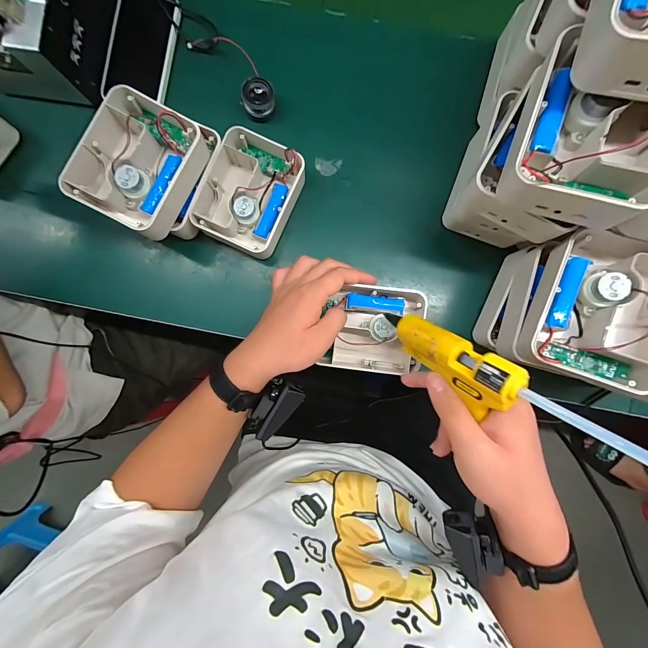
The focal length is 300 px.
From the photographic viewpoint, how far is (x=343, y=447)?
0.457 metres

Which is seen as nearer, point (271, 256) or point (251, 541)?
point (251, 541)

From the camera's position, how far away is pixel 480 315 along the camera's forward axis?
0.379 meters

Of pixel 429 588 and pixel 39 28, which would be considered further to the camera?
pixel 39 28

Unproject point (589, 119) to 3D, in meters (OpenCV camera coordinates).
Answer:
(0.203, -0.156, 0.227)

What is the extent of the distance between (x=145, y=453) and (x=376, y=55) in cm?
58.0

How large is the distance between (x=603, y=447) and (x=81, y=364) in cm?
154.8

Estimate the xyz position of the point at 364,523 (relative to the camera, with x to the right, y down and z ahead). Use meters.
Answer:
(0.046, 0.229, 0.342)

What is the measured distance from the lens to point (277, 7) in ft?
1.278

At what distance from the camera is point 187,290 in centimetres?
39.7

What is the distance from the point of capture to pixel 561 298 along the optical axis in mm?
275

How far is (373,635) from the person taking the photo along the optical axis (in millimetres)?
211

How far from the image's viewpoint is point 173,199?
318 mm

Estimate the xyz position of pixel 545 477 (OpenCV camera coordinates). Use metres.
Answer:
(0.187, 0.130, 0.251)

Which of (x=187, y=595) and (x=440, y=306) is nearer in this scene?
(x=187, y=595)

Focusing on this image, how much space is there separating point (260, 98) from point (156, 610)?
0.489 meters

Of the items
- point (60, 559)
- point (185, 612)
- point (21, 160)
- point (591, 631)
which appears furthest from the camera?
point (21, 160)

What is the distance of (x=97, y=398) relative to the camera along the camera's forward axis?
47.1 cm

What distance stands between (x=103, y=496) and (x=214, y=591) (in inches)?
7.56

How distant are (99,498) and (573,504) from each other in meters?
1.687

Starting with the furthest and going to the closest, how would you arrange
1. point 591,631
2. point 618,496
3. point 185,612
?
point 618,496, point 591,631, point 185,612

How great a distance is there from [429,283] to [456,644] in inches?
13.16

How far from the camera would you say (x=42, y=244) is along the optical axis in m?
0.405
